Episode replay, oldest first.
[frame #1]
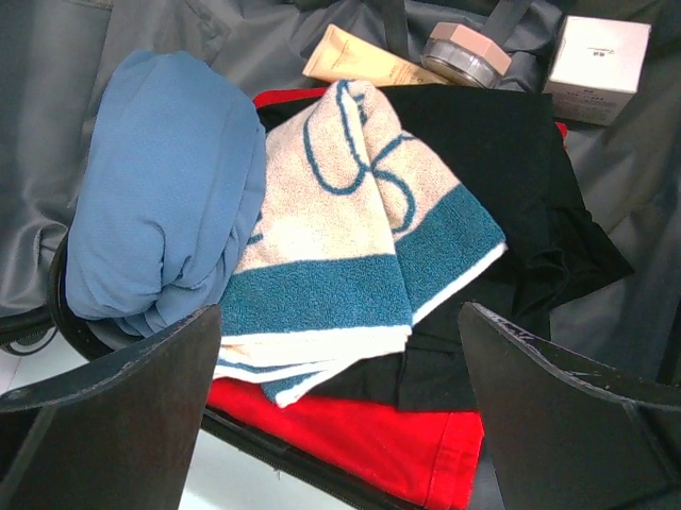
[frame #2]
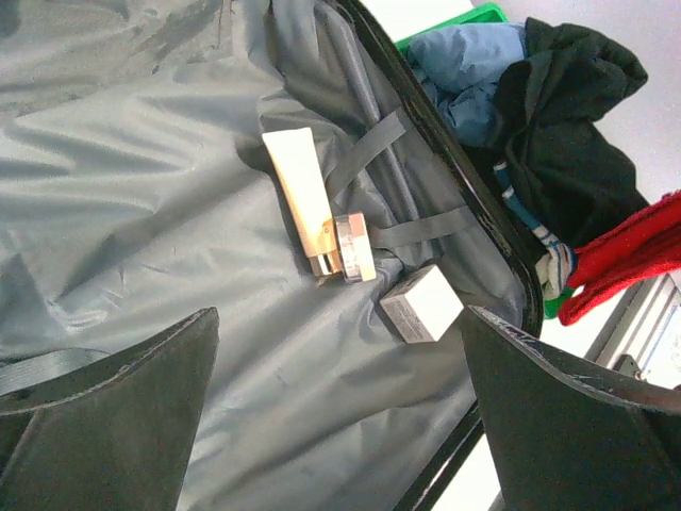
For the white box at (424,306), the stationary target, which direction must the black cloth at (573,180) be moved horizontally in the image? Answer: left
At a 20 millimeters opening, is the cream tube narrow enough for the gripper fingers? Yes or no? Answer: no
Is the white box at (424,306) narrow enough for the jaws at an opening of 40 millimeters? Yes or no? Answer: no
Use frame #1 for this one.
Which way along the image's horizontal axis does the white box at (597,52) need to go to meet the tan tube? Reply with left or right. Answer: left
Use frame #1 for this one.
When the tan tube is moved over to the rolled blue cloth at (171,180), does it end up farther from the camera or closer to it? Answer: closer
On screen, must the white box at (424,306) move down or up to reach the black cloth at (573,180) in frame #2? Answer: up
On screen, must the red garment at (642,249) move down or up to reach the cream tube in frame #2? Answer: up
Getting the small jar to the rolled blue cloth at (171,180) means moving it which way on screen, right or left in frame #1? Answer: left
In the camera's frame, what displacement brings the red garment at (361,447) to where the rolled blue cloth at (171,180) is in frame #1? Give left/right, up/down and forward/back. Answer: left 111 millimeters, up 162 millimeters, back 15 millimeters
